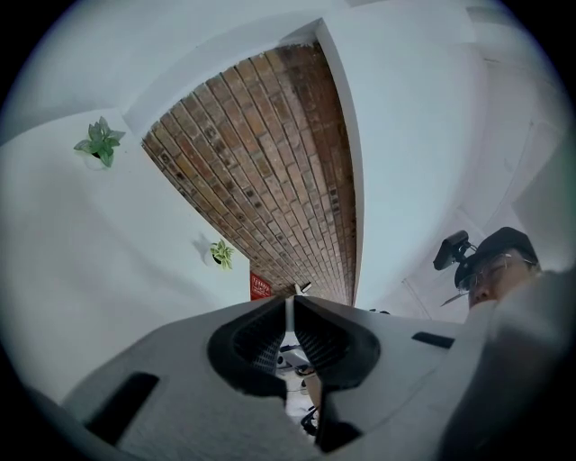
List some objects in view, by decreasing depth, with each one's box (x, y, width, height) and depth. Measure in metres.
- red sign: [250, 273, 21, 28]; 1.122 m
- green potted plant: [206, 240, 28, 30]; 0.363 m

